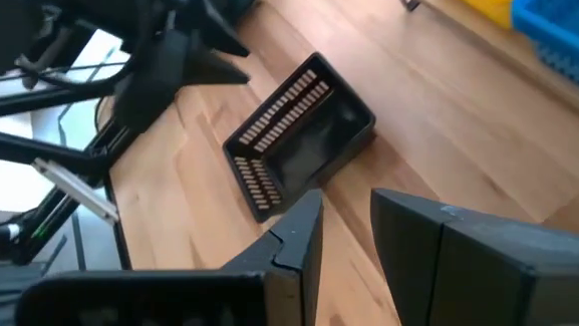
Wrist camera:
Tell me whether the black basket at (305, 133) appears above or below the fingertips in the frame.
above

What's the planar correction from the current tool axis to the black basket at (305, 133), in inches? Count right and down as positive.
-0.9, 2.5

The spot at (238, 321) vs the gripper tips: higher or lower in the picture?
lower

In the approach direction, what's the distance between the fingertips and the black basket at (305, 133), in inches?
10.5

